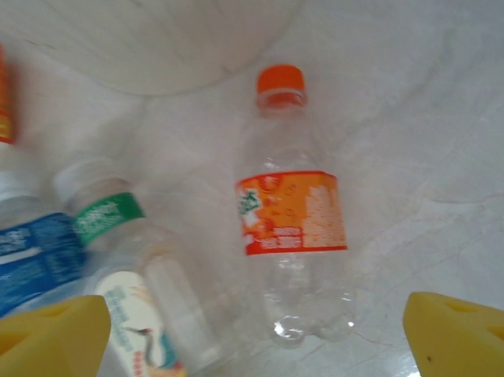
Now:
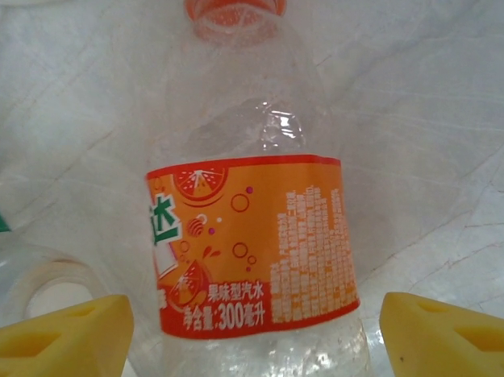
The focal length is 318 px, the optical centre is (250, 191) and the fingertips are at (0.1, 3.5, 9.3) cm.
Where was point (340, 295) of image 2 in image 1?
[336, 239]
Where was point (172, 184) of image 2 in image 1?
[256, 184]
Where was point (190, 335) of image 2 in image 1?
[265, 251]
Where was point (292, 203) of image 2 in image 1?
[312, 192]
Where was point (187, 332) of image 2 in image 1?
[264, 250]
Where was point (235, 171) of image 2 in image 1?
[286, 177]
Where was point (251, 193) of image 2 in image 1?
[294, 187]
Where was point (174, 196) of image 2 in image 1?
[258, 189]
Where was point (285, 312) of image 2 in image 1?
[309, 242]
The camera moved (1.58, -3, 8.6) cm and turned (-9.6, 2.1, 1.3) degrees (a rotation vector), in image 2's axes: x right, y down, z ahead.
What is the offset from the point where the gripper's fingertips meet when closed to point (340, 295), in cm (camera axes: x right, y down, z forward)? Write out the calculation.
Match in image 1: (336, 239)
Lens distortion: small
With the camera's turn undone = (336, 239) rotated by (9.6, -2.1, -1.3) degrees = (323, 183)
Parallax in y = 183 - 295 = -112 px
Pixels from centre = 183 - 191 = -8 px
Depth = (focal length * move down - pixels from centre * move ahead) / parallax = (318 * (-3) - (-8) * 8.6) / (-112) = (-954 - (-68.8)) / (-112) = -885.2 / (-112) = 7.9 cm
Right of the camera = (x - centre x) * depth / focal length = (340 - 250) * 7.9 / 318 = 2.2 cm
Down from the camera = (y - centre y) * depth / focal length = (295 - 191) * 7.9 / 318 = 2.6 cm
From the fingertips = (right, down, depth) - fingertips = (2.2, 2.6, 7.9) - (0.1, 3.5, 9.3) = (2.1, -0.9, -1.4) cm
Between the fingers? maybe
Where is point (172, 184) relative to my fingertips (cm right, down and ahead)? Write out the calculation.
Match in image 1: (256, 184)
Lens distortion: small
With the camera's turn undone = (256, 184) rotated by (9.6, -2.1, -1.3) degrees = (244, 130)
Parallax in x = 244 - 172 = 72 px
Pixels from centre = 244 - 250 = -6 px
Depth = (focal length * move right - pixels from centre * move ahead) / parallax = (318 * 1.58 - (-6) * 8.6) / 72 = (502.44 - (-51.6)) / 72 = 554.04 / 72 = 7.7 cm
Right of the camera = (x - centre x) * depth / focal length = (172 - 250) * 7.7 / 318 = -1.9 cm
Down from the camera = (y - centre y) * depth / focal length = (184 - 191) * 7.7 / 318 = -0.2 cm
From the fingertips = (right, down, depth) - fingertips = (-1.9, -0.2, 7.7) - (0.1, 3.5, 9.3) = (-2.0, -3.7, -1.6) cm
Between the fingers? no
